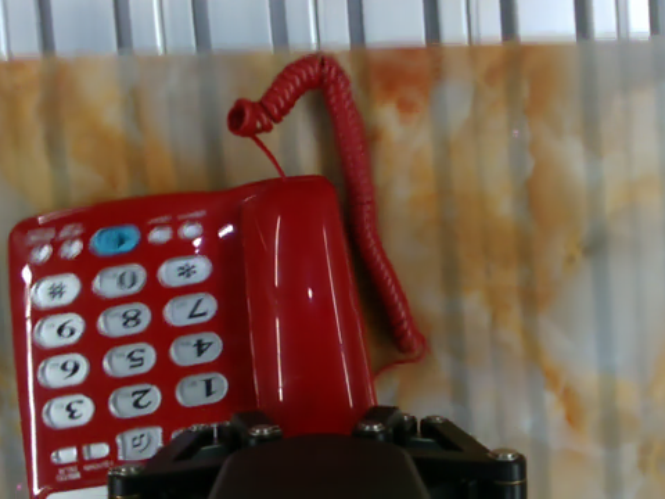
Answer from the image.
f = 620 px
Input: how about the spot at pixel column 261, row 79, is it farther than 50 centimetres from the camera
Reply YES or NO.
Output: NO
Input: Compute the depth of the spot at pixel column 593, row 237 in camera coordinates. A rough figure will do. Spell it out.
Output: thirty-four centimetres
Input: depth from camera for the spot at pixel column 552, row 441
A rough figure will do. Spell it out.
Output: thirty-five centimetres
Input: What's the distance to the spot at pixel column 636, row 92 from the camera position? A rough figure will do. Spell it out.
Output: thirty-four centimetres
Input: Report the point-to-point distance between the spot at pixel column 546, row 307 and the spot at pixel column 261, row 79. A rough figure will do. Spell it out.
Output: twenty centimetres
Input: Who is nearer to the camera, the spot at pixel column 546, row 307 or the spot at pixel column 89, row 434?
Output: the spot at pixel column 89, row 434
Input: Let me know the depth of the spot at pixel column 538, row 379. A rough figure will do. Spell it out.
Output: thirty-four centimetres
